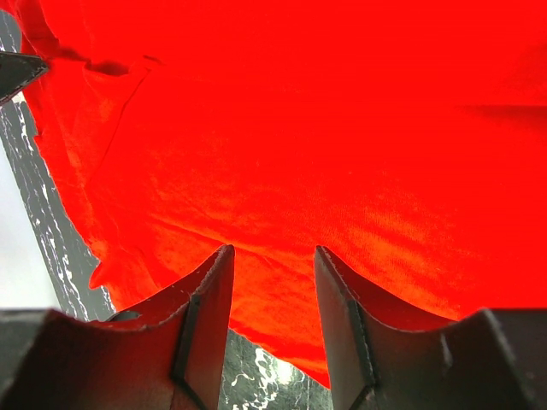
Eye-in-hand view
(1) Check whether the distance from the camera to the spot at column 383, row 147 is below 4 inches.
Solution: Nope.
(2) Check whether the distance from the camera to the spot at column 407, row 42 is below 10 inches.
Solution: Yep.
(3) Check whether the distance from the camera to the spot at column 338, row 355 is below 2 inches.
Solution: Nope.
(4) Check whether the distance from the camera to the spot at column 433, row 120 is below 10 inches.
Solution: Yep.
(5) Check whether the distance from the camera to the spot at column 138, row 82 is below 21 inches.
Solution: Yep.
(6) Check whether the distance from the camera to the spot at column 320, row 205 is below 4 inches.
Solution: Nope.
